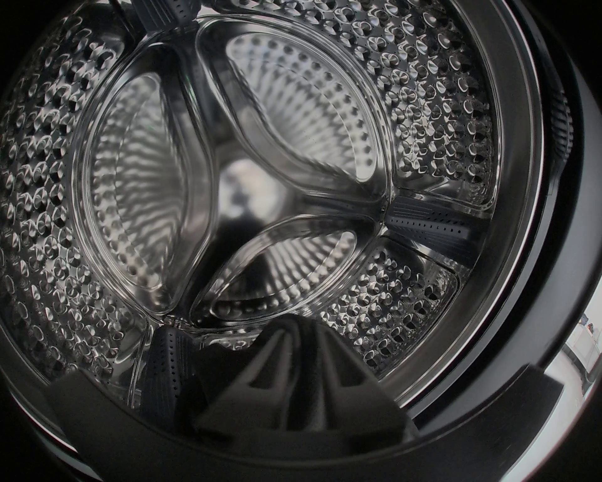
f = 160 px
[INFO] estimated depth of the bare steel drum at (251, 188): 6.6 in
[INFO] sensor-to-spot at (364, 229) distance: 11.5 in
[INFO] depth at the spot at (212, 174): 5.8 in
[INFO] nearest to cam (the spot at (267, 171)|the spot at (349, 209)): The spot at (267, 171)
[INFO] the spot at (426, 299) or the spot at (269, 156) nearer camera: The spot at (269, 156)
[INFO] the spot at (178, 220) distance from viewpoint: 6.1 in
